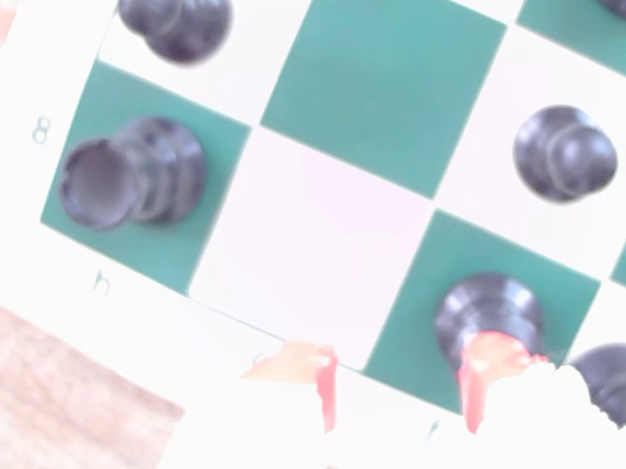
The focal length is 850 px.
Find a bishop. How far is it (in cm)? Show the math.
Location: (489, 305)
Edges: (434, 328), (538, 307)
Span in pixels = sqrt((538 - 434)^2 + (328 - 307)^2) = 106 px
Real span ≈ 2.0 cm
Distance = focal length * real span / span in pixels = 850 * 2.0 / 106 = 16.0 cm
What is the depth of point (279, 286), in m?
0.164
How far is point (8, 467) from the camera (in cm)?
17.3
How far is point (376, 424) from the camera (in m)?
0.166
